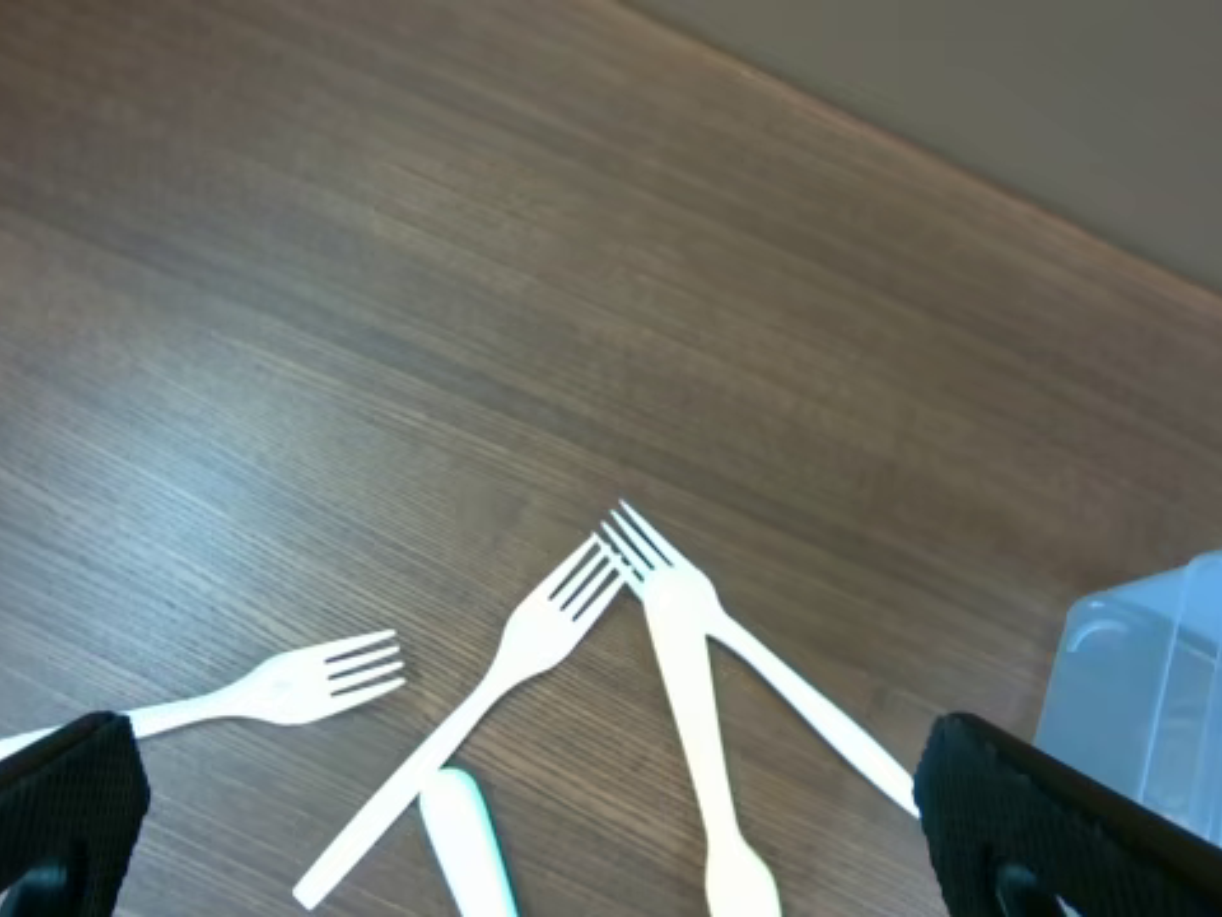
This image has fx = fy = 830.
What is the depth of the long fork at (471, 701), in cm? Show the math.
Actual span: about 14.9 cm
Edge pixels: (331, 842), (610, 563)
Span in pixels = sqrt((610 - 331)^2 + (842 - 563)^2) = 395 px
Depth = focal length * actual span / span in pixels = 830 * 14.9 / 395 = 31.3 cm
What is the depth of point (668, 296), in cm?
39.7
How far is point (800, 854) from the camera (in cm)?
31.6
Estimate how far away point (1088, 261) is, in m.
0.438
